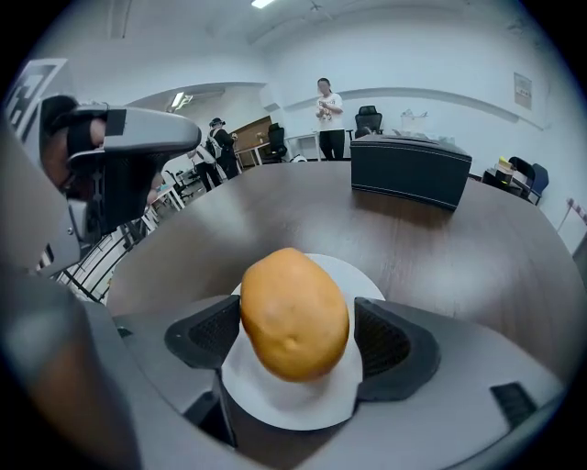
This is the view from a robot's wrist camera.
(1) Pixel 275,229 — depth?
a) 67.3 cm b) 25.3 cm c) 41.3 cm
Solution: b
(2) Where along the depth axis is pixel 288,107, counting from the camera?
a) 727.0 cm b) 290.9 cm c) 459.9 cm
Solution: b
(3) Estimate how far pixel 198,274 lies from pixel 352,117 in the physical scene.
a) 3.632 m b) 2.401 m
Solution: a
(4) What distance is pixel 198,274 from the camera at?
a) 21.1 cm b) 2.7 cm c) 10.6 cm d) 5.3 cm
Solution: a
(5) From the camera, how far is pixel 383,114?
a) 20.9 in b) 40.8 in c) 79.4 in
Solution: c
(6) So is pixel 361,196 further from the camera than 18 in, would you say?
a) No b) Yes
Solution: a
